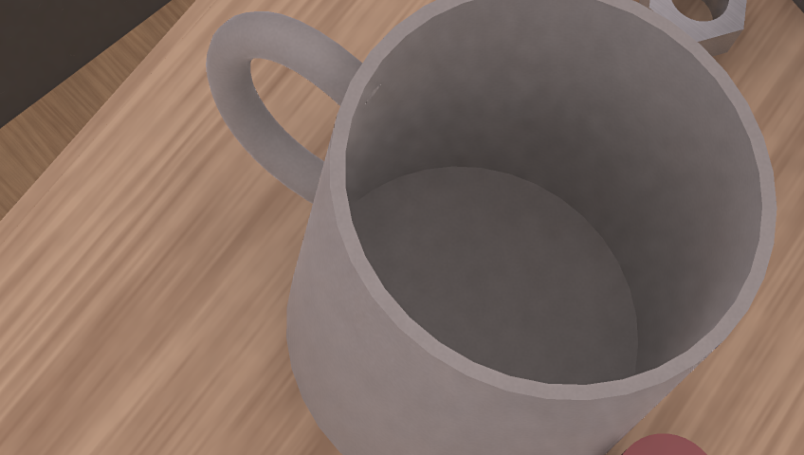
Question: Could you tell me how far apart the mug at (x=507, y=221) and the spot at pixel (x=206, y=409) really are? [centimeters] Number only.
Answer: 8.9

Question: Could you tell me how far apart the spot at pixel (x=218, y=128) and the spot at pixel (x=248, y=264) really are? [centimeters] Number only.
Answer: 3.7

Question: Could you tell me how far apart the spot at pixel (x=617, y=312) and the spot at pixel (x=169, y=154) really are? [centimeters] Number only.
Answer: 11.8

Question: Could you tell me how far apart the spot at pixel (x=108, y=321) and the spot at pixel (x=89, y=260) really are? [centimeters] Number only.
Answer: 1.6

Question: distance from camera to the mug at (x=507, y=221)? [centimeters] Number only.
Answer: 44.0

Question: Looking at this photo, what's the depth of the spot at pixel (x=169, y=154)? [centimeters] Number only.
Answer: 43.7

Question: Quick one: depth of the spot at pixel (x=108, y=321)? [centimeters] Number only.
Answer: 41.9

